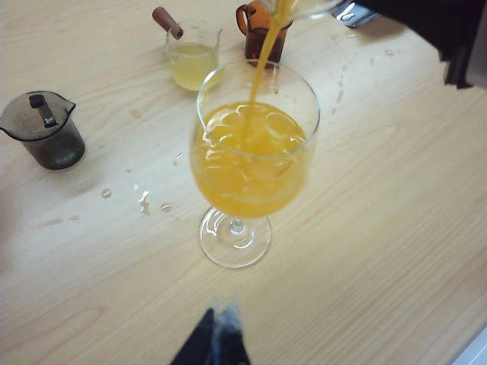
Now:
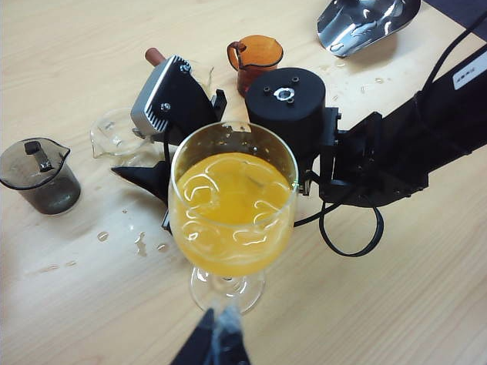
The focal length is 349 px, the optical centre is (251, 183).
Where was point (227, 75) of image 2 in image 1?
[235, 40]
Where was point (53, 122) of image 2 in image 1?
[57, 78]
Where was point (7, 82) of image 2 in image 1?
[11, 36]
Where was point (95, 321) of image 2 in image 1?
[98, 274]
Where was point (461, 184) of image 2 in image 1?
[465, 159]
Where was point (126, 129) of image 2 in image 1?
[133, 89]
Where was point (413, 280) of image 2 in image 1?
[411, 249]
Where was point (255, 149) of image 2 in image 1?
moved
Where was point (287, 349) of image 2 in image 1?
[285, 308]
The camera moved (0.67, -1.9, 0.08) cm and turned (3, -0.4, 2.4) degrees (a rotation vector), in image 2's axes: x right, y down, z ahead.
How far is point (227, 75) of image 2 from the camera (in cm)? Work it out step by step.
Same point in image 1: (235, 40)
Lens distortion: small
With the camera's turn undone = (235, 40) rotated by (-3, 0.4, -2.4) degrees = (232, 62)
Disparity in y = 62 - 75 = -13 px
Pixels from centre = 62 - 183 = -121 px
Depth = (focal length · move down - pixels from centre · move ahead) / disparity = (349 · (-1.9) - (-121) · 0.08) / (-13) = (-663.1 - (-9.68)) / (-13) = -653.42 / (-13) = 50.3 cm
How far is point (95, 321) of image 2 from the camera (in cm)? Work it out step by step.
Same point in image 1: (98, 274)
Lens distortion: small
With the camera's turn undone = (98, 274) rotated by (-3, 0.4, -2.4) degrees = (103, 300)
Disparity in y = 300 - 321 = -21 px
Pixels from centre = 300 - 183 = 117 px
Depth = (focal length · move down - pixels from centre · move ahead) / disparity = (349 · (-1.9) - 117 · 0.08) / (-21) = (-663.1 - 9.36) / (-21) = -672.46 / (-21) = 32.0 cm
